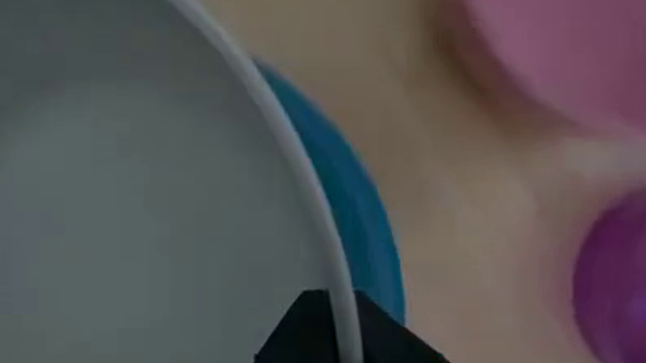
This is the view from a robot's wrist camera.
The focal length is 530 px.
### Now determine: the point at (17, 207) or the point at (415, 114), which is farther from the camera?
The point at (415, 114)

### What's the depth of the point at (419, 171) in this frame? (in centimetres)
~25.2cm

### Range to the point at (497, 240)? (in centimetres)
~25.7cm

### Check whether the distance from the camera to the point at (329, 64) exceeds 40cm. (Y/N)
N

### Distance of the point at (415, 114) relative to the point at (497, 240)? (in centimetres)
~7.1cm

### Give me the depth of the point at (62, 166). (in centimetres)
~13.5cm

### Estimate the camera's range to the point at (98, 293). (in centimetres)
~13.6cm

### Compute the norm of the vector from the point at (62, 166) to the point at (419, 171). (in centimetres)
~16.3cm

